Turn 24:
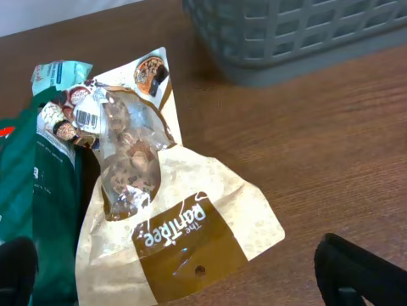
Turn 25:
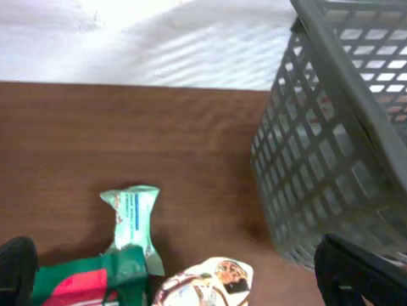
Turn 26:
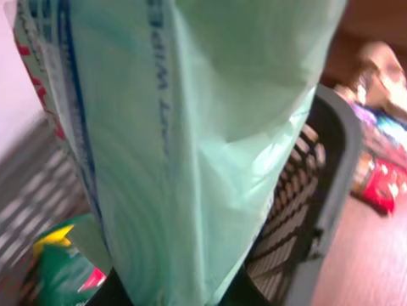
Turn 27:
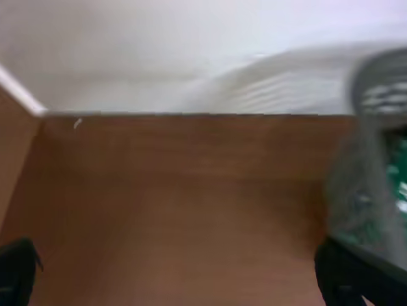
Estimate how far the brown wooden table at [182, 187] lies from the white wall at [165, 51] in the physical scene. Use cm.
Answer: Just about 26.9 centimeters.
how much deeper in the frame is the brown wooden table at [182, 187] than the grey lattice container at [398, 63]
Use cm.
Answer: The brown wooden table at [182, 187] is 26.6 centimeters farther back.
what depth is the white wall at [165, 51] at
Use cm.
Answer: That's 47.3 centimeters.
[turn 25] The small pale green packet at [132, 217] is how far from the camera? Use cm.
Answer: 35.0 centimeters or so.
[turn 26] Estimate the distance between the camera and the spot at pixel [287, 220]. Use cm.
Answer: It's about 31.2 centimeters away.
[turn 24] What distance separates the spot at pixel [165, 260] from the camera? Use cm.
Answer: The camera is 19.4 centimeters from the spot at pixel [165, 260].
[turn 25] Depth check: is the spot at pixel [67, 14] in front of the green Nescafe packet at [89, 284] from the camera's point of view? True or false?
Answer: false
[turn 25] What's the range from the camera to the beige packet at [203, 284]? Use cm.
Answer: I'd estimate 30.1 centimeters.
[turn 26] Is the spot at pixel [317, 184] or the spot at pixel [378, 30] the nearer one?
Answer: The nearer one is the spot at pixel [317, 184].
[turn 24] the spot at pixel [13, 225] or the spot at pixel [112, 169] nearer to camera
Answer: Going with the spot at pixel [13, 225].
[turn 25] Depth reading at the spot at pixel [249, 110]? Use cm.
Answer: About 54.4 centimeters from the camera.
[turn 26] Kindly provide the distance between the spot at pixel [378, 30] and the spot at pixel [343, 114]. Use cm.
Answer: Close to 64.2 centimeters.
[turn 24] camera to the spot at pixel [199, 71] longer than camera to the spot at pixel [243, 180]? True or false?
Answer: true
